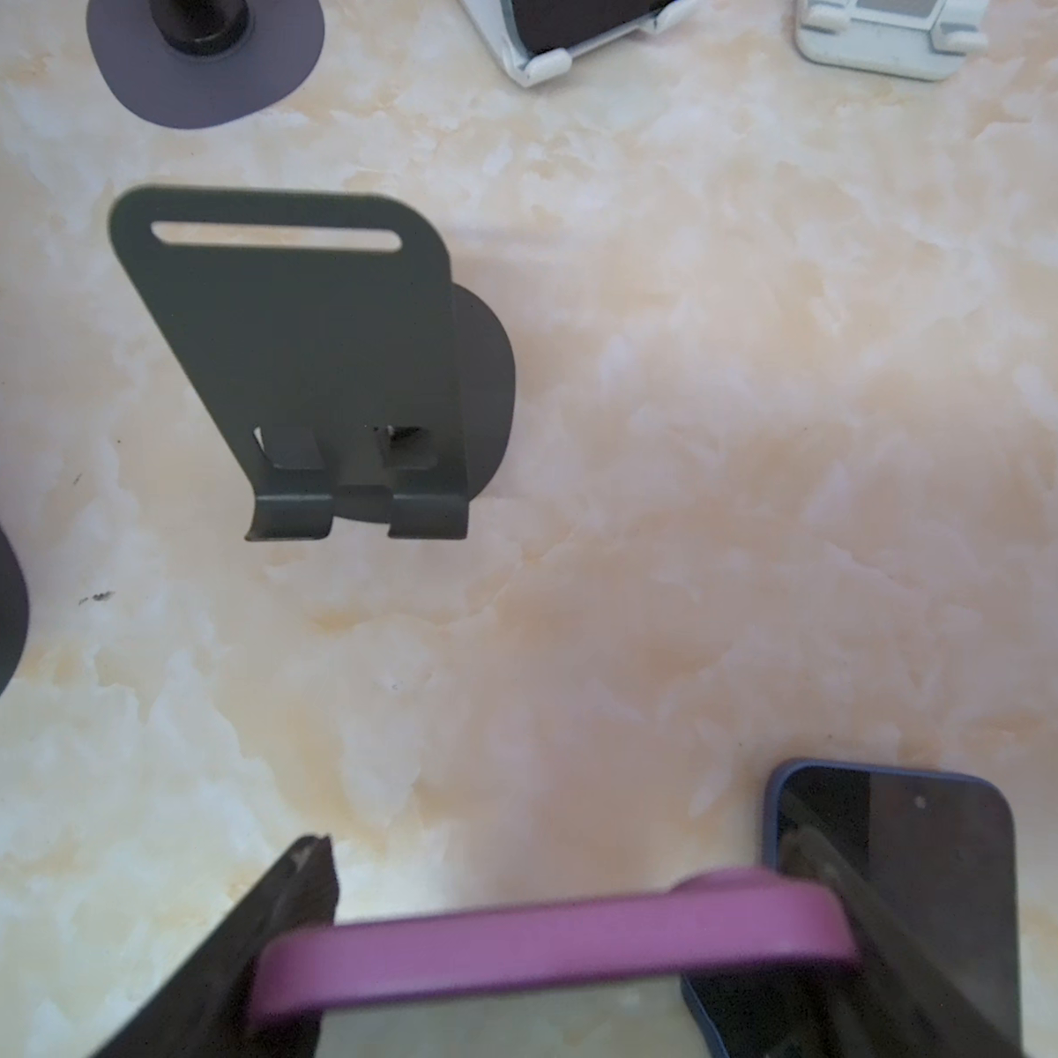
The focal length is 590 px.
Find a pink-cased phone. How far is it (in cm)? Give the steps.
Position in the image: (745, 916)
Endpoints: (256, 974), (843, 911)
Size in the image = √((843 − 256)² + (974 − 911)²) = 590 px
True size ≈ 6.5 cm
Distance from the camera = focal length × true size / size in the image = 590 × 6.5 / 590 = 6.5 cm
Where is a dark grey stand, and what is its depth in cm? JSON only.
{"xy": [346, 361], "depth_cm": 12.2}
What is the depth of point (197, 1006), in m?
0.06
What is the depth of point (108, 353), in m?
0.20
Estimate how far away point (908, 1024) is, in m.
0.06
